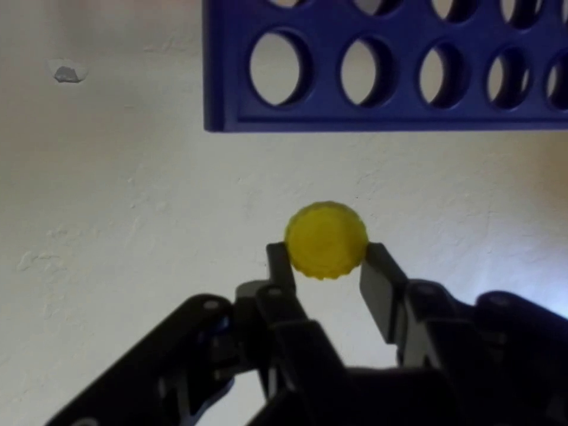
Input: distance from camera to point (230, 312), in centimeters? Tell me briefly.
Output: Looking through the camera, point (230, 312) is about 11.7 cm away.
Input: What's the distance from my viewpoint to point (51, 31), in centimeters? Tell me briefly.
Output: The camera is separated from point (51, 31) by 23.4 cm.
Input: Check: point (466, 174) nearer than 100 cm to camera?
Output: yep
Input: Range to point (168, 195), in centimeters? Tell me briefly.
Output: Point (168, 195) is at a depth of 29.7 cm.
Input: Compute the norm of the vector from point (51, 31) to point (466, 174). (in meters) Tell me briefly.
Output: The actual distance between point (51, 31) and point (466, 174) is close to 0.425 m.
